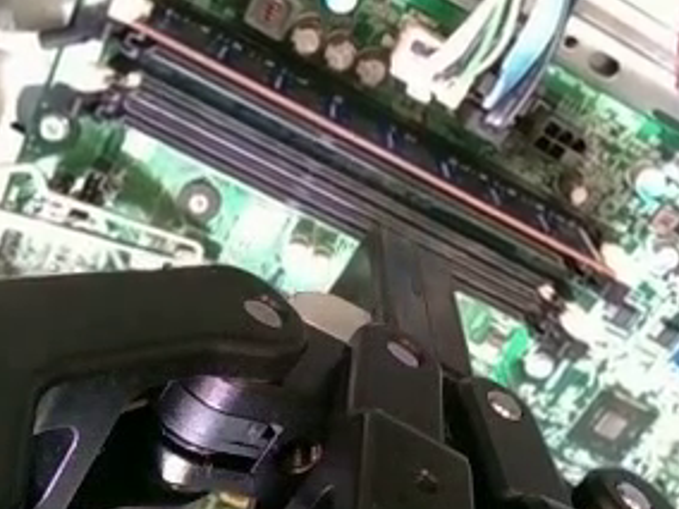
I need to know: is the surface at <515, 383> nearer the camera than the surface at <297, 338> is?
No
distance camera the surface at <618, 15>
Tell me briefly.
Looks like 260 mm.
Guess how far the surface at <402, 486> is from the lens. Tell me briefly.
88 mm or so.
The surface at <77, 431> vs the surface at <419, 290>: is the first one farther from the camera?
No
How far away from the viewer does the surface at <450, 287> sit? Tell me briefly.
155 mm.
